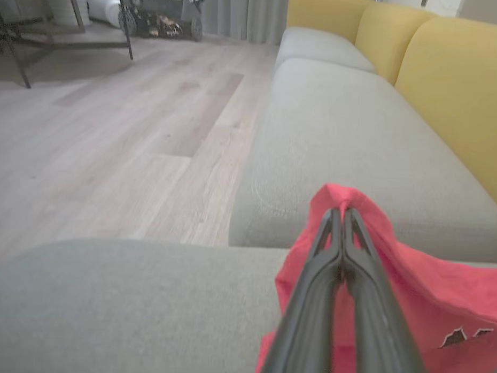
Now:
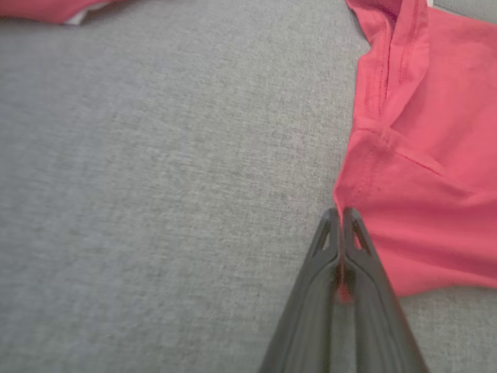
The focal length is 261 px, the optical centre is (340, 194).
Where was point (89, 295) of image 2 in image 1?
out of view
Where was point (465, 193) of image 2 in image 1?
out of view
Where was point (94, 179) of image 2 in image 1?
out of view
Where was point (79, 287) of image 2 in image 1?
out of view
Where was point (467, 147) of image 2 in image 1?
out of view
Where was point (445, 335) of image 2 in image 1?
out of view
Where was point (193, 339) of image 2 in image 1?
out of view
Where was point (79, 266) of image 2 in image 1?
out of view
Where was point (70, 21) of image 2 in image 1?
out of view
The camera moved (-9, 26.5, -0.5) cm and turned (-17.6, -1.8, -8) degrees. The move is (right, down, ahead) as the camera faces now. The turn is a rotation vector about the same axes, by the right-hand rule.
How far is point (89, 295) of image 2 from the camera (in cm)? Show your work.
Match in image 1: out of view, so can't triangulate
Depth ≈ 7.9 cm
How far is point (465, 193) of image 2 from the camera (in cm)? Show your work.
Match in image 1: out of view, so can't triangulate
Depth ≈ 13.1 cm
